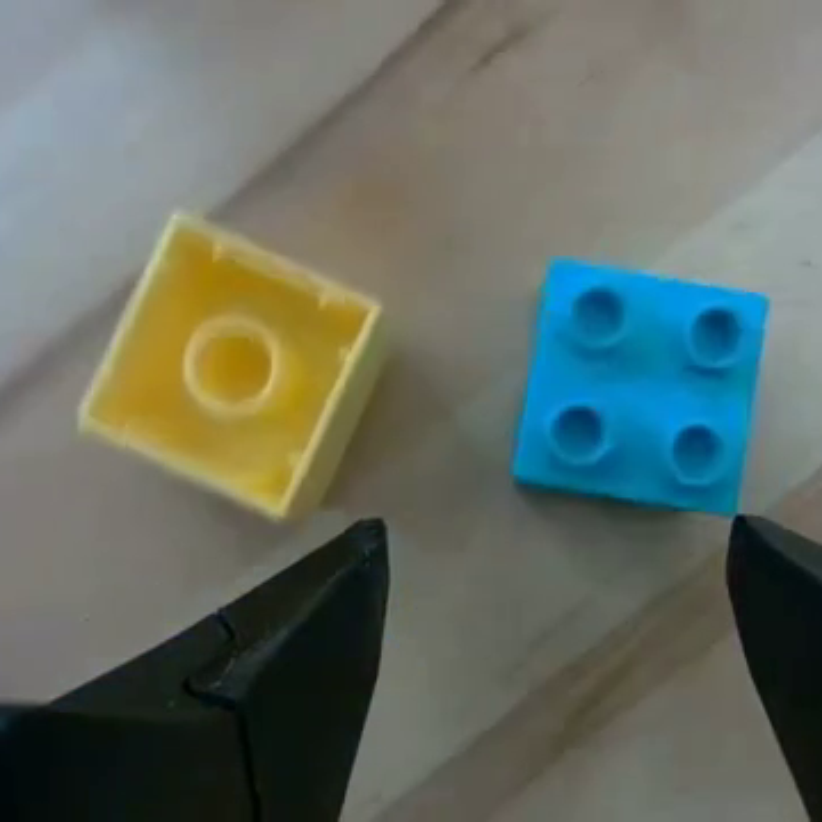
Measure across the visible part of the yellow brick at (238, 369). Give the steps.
Real size ≈ 3.2 cm
Opposite edges: (188, 479), (289, 261)
Size in pixels = √((289 - 188)² + (479 - 261)²) = 240 px
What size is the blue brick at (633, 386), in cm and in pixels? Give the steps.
Real size ≈ 3.2 cm
Opposite edges: (531, 369), (751, 406)
Size in pixels = √((751 - 531)² + (406 - 369)²) = 223 px
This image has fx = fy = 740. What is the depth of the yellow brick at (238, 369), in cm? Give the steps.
Depth = focal length · real size / size in pixels = 740 · 3.2 / 240 = 9.9 cm
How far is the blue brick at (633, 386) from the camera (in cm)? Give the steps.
Depth = focal length · real size / size in pixels = 740 · 3.2 / 223 = 10.6 cm
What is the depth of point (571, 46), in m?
0.125
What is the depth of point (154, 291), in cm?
10.1
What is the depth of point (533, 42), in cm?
12.5
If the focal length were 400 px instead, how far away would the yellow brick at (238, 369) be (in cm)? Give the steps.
Depth = focal length · real size / size in pixels = 400 · 3.2 / 240 = 5.3 cm
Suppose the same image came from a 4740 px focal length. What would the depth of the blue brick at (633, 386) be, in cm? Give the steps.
Depth = focal length · real size / size in pixels = 4740 · 3.2 / 223 = 68.0 cm
